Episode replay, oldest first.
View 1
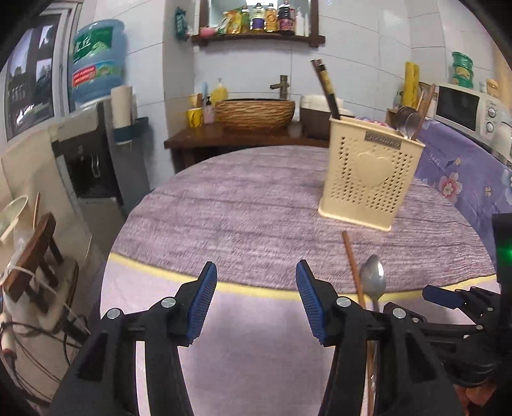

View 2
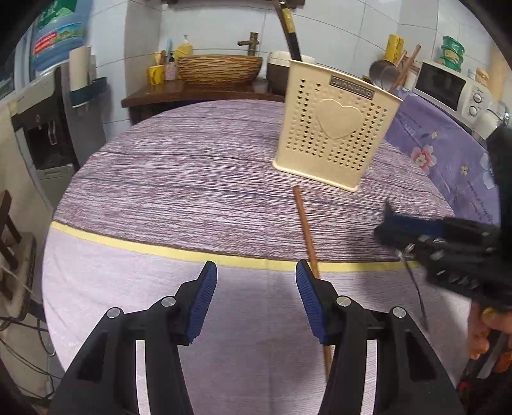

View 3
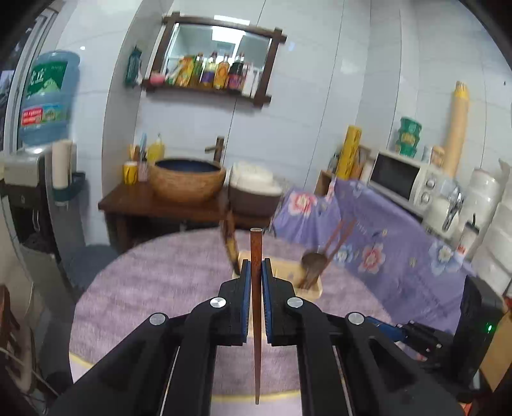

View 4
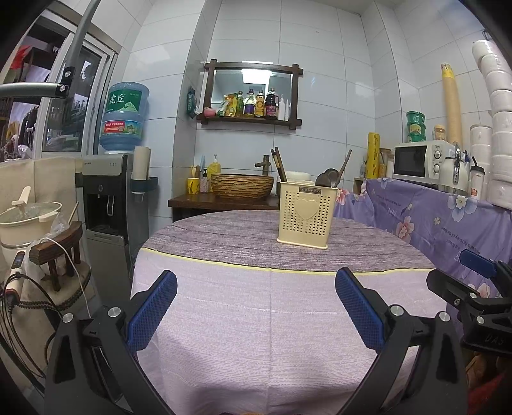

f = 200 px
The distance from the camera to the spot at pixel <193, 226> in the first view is 286 millimeters.
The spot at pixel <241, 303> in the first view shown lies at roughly 188 millimeters from the camera.
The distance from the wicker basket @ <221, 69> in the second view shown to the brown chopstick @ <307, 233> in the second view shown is 704 millimeters.
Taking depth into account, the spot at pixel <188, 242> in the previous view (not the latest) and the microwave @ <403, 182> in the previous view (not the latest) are 1007 millimeters apart.
